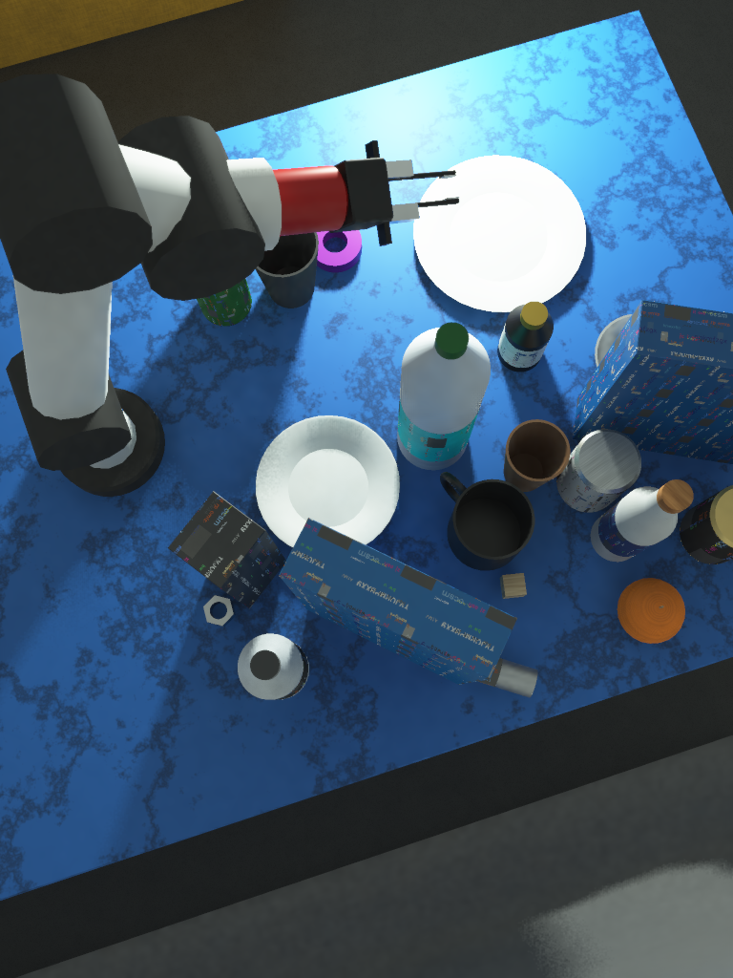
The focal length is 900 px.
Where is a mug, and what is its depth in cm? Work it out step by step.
Position in the image: (488, 521)
Edge pixels: (485, 479), (496, 568)
Span in the image = √((496 − 485)² + (568 − 479)²) = 90 px
Actual span ≈ 10.3 cm
Distance = focal length × actual span ÷ span in the image = 900 × 10.3 ÷ 90 = 103.0 cm
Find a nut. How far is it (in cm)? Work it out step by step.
Position in the image: (211, 605)
Edge pixels: (209, 600), (229, 621)
Span in the image = √((229 − 209)² + (621 − 600)²) = 29 px
Actual span ≈ 3.4 cm
Distance = focal length × actual span ÷ span in the image = 900 × 3.4 ÷ 29 = 105.5 cm
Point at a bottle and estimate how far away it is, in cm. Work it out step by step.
Position in the image: (639, 520)
Edge pixels: (628, 494), (656, 542)
Span in the image = √((656 − 628)² + (542 − 494)²) = 56 px
Actual span ≈ 5.8 cm
Distance = focal length × actual span ÷ span in the image = 900 × 5.8 ÷ 56 = 93.2 cm
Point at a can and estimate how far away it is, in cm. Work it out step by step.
Position in the image: (599, 471)
Edge pixels: (575, 448), (621, 493)
Span in the image = √((621 − 575)² + (493 − 448)²) = 64 px
Actual span ≈ 6.9 cm
Distance = focal length × actual span ÷ span in the image = 900 × 6.9 ÷ 64 = 97.0 cm
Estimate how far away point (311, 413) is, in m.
1.12
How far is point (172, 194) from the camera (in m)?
0.67
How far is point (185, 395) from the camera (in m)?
1.13
